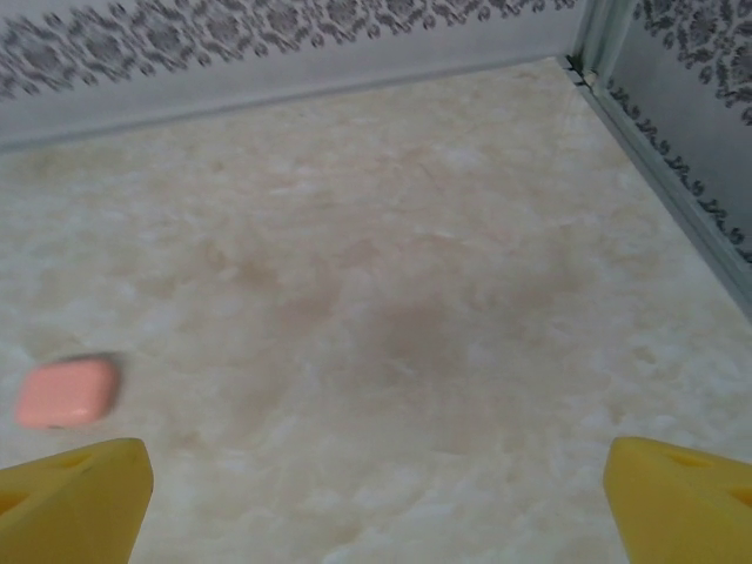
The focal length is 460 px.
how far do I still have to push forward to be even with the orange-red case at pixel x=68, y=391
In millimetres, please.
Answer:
Roughly 169 millimetres.
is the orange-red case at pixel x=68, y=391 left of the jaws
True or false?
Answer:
true
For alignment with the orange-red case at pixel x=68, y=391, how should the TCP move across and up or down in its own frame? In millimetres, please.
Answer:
199 millimetres to the left, 117 millimetres down.
